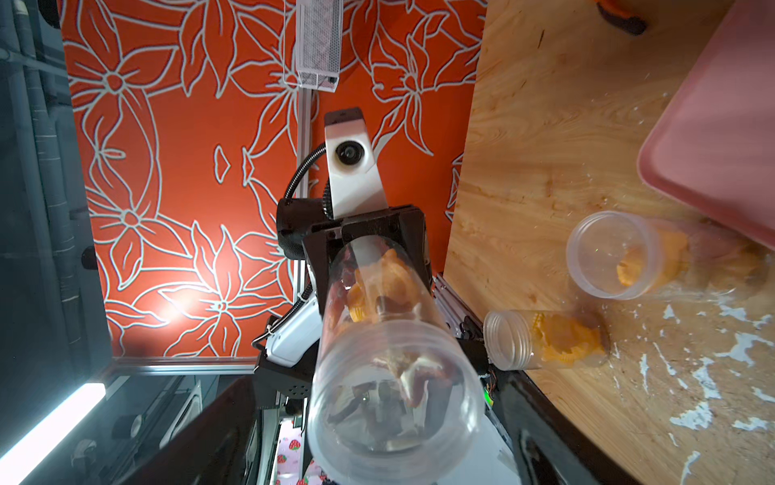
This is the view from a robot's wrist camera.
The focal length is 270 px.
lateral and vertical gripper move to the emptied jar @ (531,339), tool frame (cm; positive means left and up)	(-16.9, -14.5)
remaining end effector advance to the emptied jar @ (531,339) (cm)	16.4
